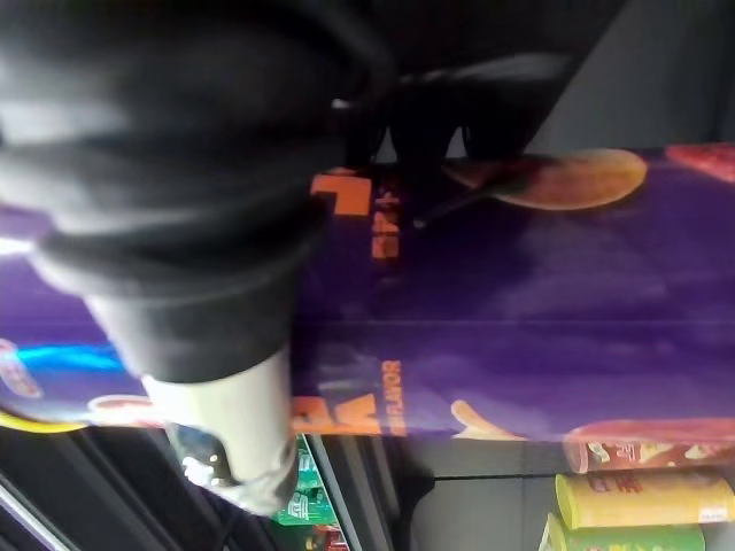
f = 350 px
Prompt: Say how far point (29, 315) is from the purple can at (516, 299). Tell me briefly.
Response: roughly 0.105 meters

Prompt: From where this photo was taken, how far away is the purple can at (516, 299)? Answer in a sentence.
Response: Its depth is about 0.069 meters.

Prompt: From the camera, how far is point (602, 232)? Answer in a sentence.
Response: Point (602, 232) sits about 0.071 meters away.

